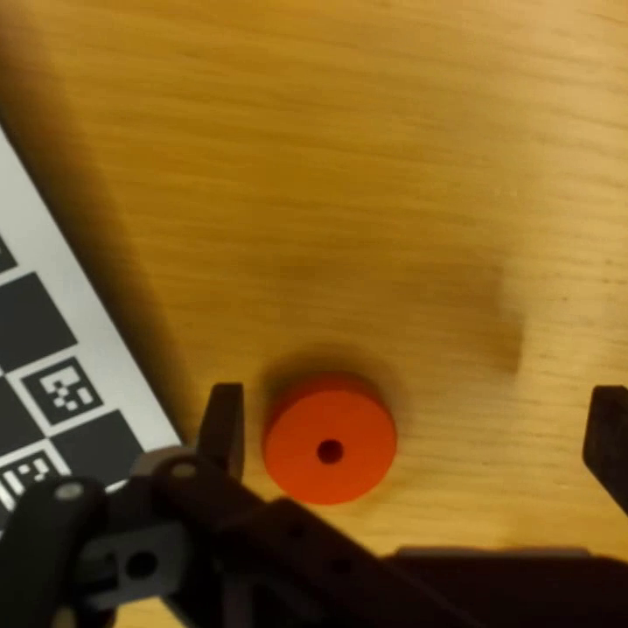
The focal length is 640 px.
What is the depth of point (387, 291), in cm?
17.1
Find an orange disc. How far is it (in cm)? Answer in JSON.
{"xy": [331, 429], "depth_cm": 17.2}
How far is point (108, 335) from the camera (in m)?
0.156
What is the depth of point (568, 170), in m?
0.164
